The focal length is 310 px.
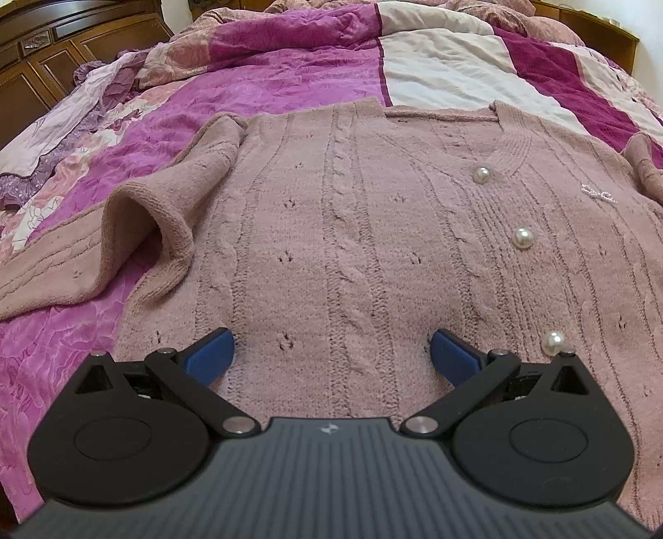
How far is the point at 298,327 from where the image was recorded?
146mm

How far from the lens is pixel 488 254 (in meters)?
0.161

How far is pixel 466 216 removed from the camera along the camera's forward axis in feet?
0.600

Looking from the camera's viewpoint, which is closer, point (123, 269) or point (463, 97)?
point (123, 269)

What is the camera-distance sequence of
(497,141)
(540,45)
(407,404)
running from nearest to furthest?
(407,404) < (497,141) < (540,45)

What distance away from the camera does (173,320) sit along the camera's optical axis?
15.0 centimetres

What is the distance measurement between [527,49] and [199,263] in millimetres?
711

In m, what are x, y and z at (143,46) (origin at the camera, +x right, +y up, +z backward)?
(-0.987, 1.121, -1.109)

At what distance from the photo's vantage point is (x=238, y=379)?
12.8 centimetres

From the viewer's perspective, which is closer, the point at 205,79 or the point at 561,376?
the point at 561,376

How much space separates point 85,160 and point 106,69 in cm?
48.6

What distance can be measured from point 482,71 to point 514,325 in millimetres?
472

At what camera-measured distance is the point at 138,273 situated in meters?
0.179

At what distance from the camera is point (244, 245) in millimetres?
180

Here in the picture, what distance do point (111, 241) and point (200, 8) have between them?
8.520 feet

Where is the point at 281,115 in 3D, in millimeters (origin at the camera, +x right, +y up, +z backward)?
(-53, 153, -302)

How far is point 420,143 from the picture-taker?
25.1cm

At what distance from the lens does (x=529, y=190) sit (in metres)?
0.191

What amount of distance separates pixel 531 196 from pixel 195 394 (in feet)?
0.749

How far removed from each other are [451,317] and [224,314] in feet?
0.373

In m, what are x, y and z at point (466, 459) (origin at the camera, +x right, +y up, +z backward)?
(0.025, -0.038, -0.045)

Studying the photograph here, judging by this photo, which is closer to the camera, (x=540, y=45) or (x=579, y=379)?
(x=579, y=379)

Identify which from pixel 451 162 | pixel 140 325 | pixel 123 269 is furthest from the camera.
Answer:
pixel 451 162
